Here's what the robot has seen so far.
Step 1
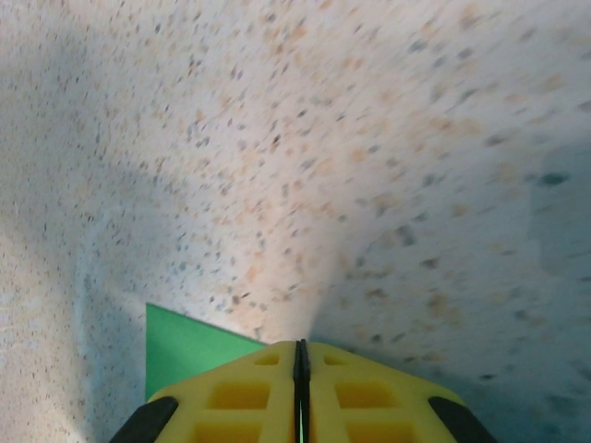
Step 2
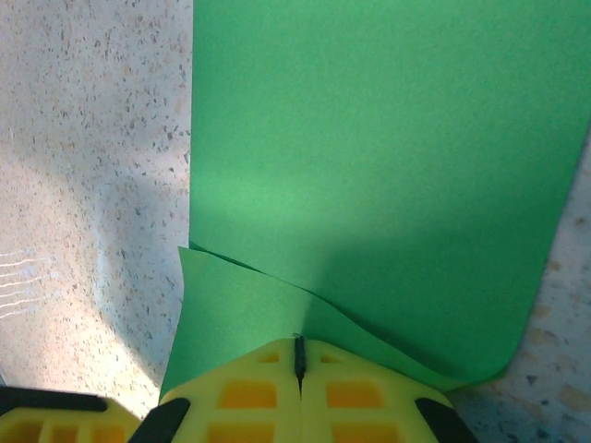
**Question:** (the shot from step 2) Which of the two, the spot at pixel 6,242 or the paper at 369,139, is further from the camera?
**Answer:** the spot at pixel 6,242

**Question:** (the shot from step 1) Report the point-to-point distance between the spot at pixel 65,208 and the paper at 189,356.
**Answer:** approximately 12.5 centimeters

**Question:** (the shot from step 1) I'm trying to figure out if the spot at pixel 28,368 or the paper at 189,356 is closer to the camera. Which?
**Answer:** the paper at 189,356

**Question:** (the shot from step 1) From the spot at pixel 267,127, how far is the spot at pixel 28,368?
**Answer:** approximately 25.9 centimeters

